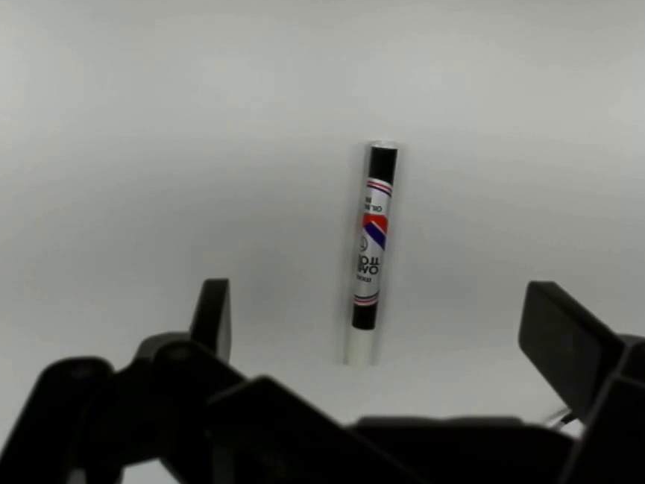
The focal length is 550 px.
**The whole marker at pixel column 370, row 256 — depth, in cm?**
34.3 centimeters

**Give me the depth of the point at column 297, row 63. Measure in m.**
0.328 meters

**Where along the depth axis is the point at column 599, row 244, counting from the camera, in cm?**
36.9 centimeters

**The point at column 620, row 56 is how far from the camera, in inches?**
13.6 inches

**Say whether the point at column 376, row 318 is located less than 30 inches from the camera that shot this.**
Yep

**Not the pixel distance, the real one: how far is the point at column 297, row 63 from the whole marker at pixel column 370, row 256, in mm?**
126 millimeters

